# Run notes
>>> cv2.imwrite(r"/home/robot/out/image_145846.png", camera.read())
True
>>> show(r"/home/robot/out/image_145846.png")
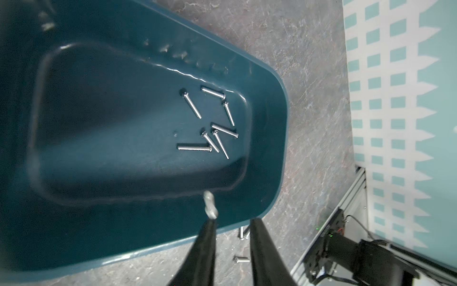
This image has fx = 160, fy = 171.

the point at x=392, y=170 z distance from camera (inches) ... 20.0
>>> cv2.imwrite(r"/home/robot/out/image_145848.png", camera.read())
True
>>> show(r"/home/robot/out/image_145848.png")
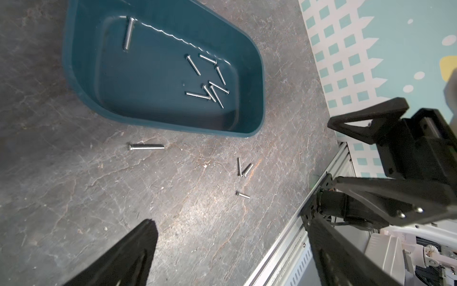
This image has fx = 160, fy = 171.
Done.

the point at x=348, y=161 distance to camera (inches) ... 25.2
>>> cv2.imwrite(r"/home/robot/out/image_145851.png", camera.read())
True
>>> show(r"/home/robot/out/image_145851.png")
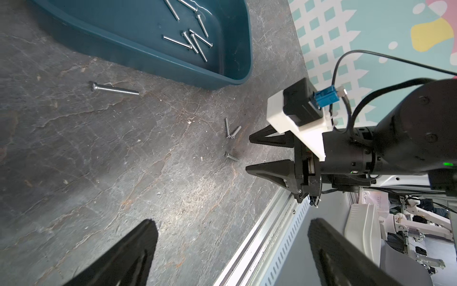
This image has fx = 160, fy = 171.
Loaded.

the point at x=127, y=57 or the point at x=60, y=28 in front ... point at x=60, y=28
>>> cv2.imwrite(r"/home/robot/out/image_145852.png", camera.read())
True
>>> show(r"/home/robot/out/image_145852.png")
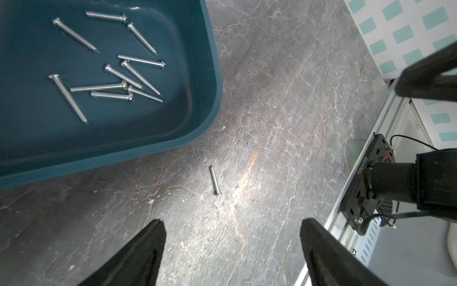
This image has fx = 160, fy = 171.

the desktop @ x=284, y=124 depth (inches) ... 9.6
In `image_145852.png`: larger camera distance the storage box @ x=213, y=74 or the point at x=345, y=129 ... point at x=345, y=129
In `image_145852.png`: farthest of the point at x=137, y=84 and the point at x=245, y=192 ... point at x=245, y=192
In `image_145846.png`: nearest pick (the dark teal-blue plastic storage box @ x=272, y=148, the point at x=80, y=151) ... point at x=80, y=151
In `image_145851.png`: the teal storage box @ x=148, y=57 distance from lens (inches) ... 5.9
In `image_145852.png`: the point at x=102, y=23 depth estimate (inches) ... 6.1
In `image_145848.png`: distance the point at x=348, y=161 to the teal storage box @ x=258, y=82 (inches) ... 23.0
